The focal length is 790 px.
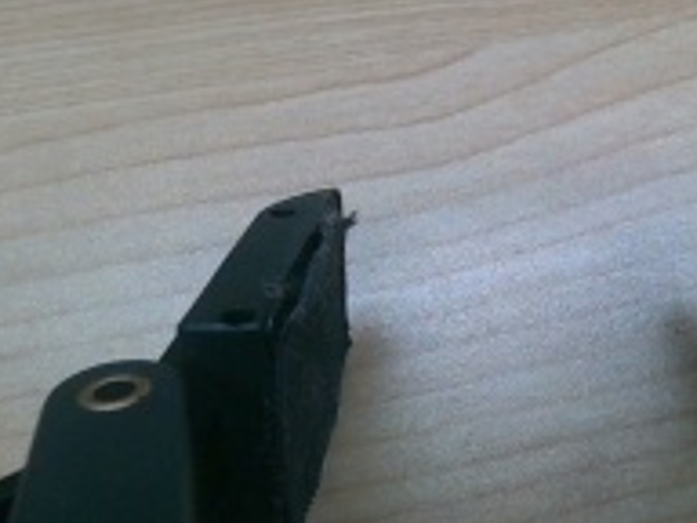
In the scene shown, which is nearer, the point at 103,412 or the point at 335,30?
the point at 103,412

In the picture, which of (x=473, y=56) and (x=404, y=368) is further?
(x=473, y=56)

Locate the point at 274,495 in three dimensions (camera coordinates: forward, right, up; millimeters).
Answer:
(75, -7, -21)

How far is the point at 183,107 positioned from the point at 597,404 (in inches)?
3.22

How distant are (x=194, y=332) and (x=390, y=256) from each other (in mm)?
50

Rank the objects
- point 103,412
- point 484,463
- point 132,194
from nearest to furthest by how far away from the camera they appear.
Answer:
point 103,412 < point 484,463 < point 132,194

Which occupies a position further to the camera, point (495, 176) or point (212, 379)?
point (495, 176)

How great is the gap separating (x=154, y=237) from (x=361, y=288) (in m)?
0.03

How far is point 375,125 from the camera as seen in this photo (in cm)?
12.8

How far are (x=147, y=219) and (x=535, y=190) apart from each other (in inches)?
2.36

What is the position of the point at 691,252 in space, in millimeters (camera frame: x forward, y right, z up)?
(110, 50, 1)

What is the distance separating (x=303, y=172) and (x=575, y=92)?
4.6 centimetres

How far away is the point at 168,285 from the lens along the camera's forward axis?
0.12m

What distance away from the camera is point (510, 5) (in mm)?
135

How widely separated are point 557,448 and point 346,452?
27mm

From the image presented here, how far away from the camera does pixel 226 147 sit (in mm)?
130

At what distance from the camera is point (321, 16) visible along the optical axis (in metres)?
0.14

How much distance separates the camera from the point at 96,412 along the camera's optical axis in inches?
2.66

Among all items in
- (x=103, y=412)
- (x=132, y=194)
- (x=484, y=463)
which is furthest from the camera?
(x=132, y=194)

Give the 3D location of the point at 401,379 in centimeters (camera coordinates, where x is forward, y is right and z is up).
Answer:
(10.8, 0.7, -1.6)

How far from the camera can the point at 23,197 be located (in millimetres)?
131

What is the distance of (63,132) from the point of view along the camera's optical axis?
0.14 meters

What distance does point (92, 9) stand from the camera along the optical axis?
5.82 inches
